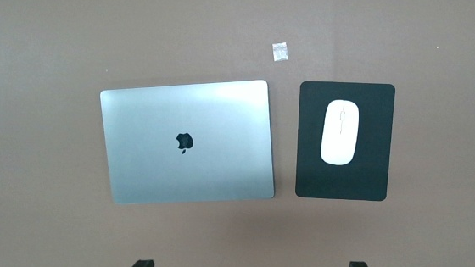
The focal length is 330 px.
> What length does the white mouse located at (x=339, y=139) have? I need it in centimeters. Return JSON.
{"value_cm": 11.5}
> Width of the white mouse located at (x=339, y=139) please. I need it in centimeters. Return JSON.
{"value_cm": 6.1}
> What is the depth value of the white mouse located at (x=339, y=139)? I need it in centimeters. Return JSON.
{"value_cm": 57.8}
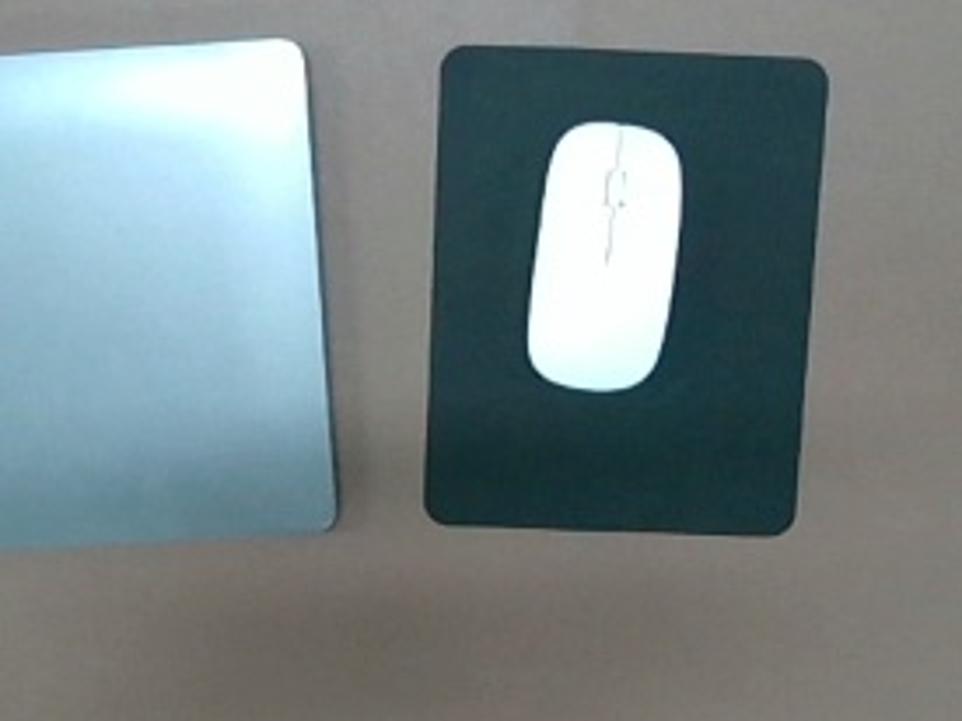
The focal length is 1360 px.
> What is the depth value of the white mouse located at (x=610, y=222)? I need it in centimeters. Return JSON.
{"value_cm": 57.6}
